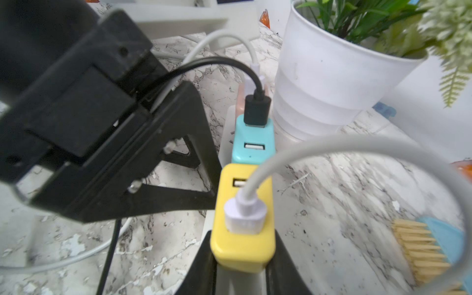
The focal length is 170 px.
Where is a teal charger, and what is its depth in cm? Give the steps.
Position in the image: (254, 140)
Edges: (234, 138), (274, 143)
Apparent size = √((274 − 234)² + (143 − 138)²) = 40 px
True size ≈ 2.5 cm
Depth = focal length × true size / apparent size = 170 × 2.5 / 40 = 10.6 cm
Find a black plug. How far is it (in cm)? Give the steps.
Position in the image: (258, 101)
Edges: (244, 105), (269, 110)
Apparent size = √((269 − 244)² + (110 − 105)²) = 25 px
True size ≈ 1.5 cm
Depth = focal length × true size / apparent size = 170 × 1.5 / 25 = 10.2 cm
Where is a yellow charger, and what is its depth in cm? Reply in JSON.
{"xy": [243, 253], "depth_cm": 6.5}
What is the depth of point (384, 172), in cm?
21.4
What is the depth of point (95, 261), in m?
0.117
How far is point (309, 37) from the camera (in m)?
0.138
